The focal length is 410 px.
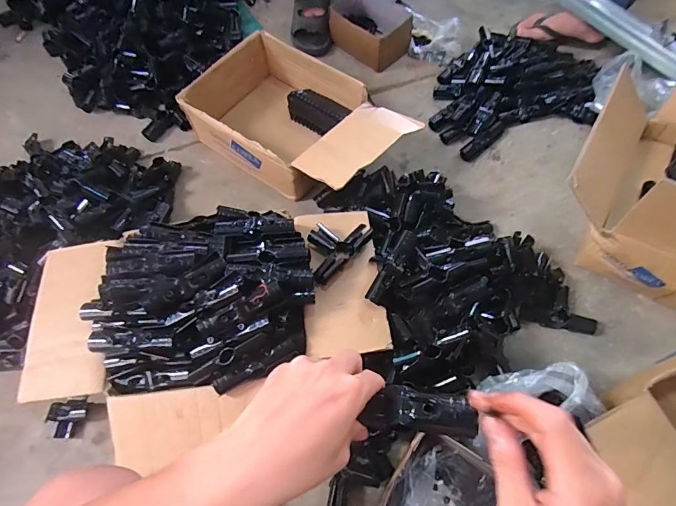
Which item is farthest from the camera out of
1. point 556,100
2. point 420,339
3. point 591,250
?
point 556,100

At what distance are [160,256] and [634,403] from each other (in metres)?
0.723

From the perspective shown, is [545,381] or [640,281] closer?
[545,381]

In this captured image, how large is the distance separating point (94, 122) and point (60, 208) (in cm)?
35.8

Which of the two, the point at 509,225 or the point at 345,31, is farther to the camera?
the point at 345,31

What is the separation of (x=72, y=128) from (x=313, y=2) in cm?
72.5

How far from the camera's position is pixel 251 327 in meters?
0.599

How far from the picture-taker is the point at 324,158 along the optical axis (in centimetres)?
78.6

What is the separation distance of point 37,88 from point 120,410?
892mm

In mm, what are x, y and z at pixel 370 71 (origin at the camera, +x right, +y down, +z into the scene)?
(87, -487, 1100)

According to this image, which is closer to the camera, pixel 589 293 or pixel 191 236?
pixel 191 236

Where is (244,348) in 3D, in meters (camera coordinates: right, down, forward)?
(-0.136, 0.139, 0.599)

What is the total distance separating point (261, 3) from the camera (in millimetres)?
1239

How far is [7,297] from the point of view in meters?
0.777

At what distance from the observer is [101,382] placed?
631mm

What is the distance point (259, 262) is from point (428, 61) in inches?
30.73

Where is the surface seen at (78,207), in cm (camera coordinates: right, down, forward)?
(-53.5, -9.3, 85.1)

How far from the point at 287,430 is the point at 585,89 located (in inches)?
42.24

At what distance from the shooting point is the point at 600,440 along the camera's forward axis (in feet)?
1.771

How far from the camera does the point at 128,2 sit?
106.4cm

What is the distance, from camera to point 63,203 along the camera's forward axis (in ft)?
2.777

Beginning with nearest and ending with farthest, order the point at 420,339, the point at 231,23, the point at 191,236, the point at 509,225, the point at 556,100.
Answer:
the point at 420,339 → the point at 191,236 → the point at 509,225 → the point at 556,100 → the point at 231,23

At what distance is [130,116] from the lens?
3.500 feet
